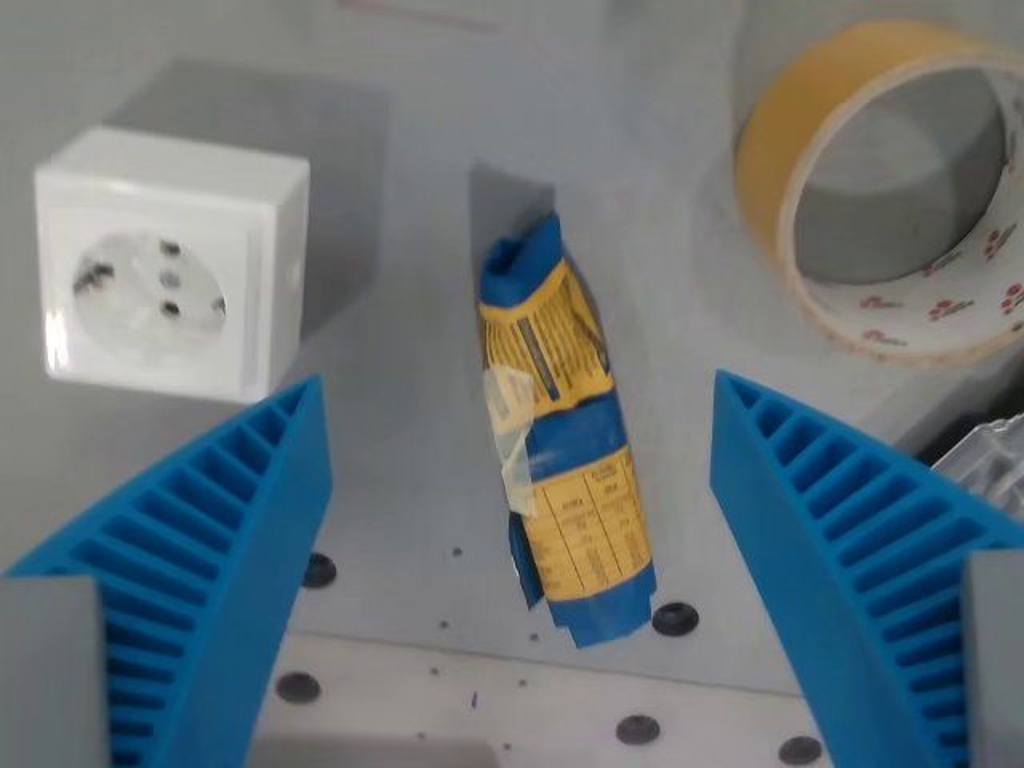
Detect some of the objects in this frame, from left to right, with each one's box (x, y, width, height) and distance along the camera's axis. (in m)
- white power socket: [35, 126, 274, 276], 0.270 m
- blue yellow wrapped package: [480, 214, 176, 432], 0.325 m
- yellow tape roll: [736, 21, 288, 347], 0.280 m

